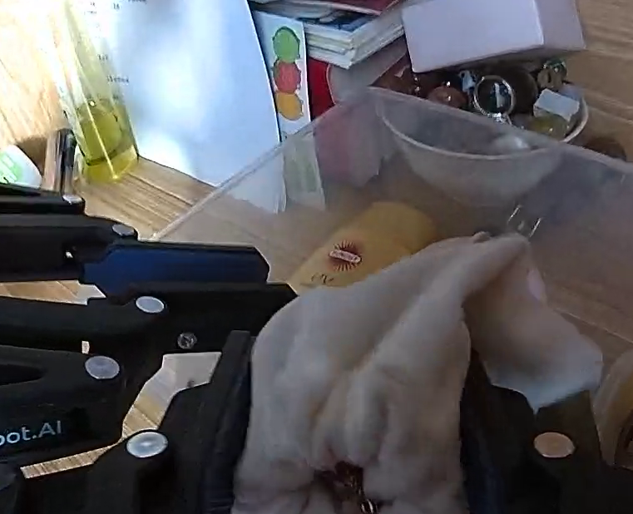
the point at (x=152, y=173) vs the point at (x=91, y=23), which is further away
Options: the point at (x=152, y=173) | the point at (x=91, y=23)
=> the point at (x=152, y=173)
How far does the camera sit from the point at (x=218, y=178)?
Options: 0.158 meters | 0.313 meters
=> 0.313 meters
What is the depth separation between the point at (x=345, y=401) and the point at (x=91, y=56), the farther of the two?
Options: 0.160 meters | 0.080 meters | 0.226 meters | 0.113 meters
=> 0.226 meters
